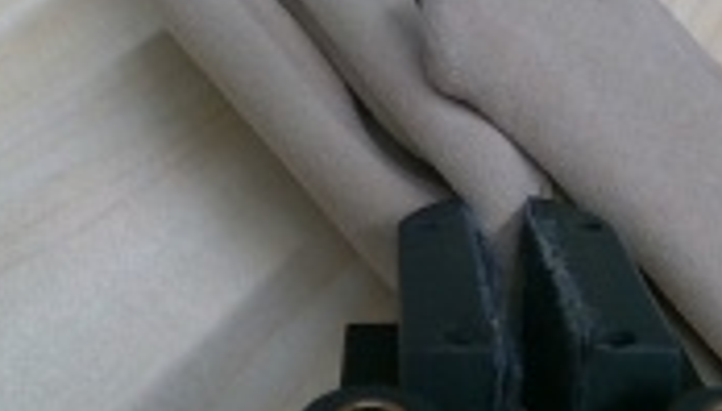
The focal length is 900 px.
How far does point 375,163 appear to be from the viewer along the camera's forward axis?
0.359ft

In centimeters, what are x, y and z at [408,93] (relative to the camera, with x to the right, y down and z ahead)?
(0.6, -1.4, 11.5)

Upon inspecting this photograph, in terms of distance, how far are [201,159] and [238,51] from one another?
0.89 inches

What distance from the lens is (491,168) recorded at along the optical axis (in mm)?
110

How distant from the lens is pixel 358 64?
0.118 metres

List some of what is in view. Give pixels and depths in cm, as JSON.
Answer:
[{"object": "glove", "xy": [620, 114], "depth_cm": 11.9}]

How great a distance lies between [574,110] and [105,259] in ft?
0.214

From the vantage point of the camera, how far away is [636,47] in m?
0.130

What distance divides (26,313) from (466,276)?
0.062 m

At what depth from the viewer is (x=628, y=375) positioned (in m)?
0.075

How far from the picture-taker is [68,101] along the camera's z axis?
0.133 metres

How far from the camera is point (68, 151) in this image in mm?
129

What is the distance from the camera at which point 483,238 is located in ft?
0.337

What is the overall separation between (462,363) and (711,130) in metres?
0.070

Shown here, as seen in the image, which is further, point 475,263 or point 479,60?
point 479,60

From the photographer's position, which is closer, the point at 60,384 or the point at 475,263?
the point at 475,263

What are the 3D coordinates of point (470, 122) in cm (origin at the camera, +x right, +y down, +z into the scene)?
(1.4, -1.1, 11.5)

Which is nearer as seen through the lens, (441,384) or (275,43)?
(441,384)
